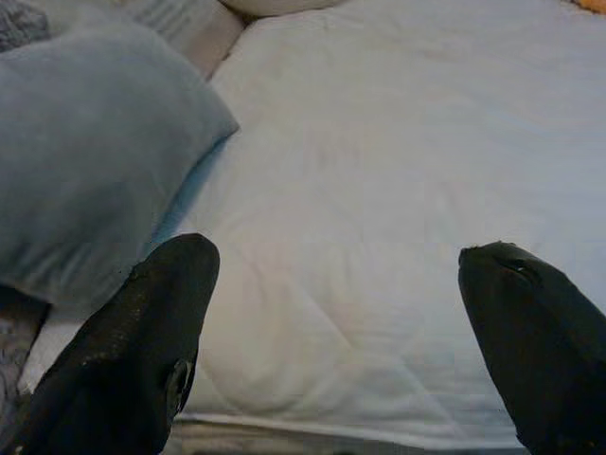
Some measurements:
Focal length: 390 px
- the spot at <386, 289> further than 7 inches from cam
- Yes
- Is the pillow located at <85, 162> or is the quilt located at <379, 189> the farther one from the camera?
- The quilt
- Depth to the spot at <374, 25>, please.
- About 34.7 inches
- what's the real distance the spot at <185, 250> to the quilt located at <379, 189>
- About 14.6 inches
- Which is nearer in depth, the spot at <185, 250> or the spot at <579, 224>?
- The spot at <185, 250>
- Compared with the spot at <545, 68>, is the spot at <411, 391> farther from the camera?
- No
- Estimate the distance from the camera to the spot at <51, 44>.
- About 15.7 inches
